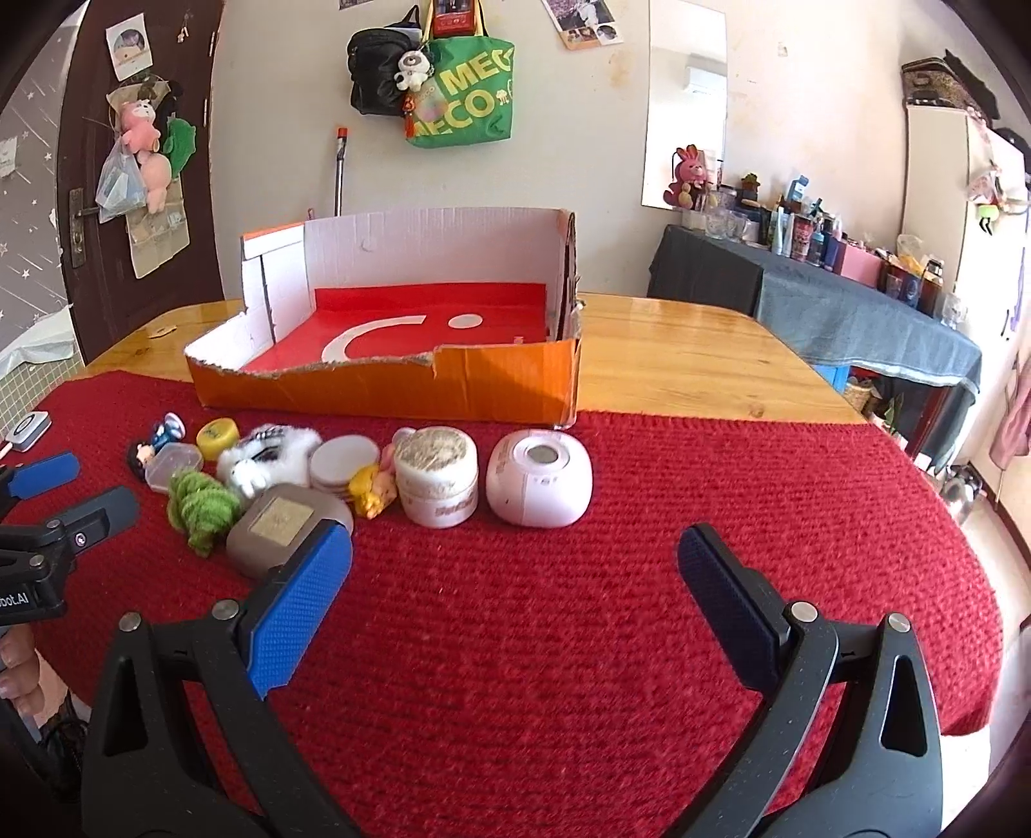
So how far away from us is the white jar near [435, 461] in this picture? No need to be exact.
About 16 centimetres.
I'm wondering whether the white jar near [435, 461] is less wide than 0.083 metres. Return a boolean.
True
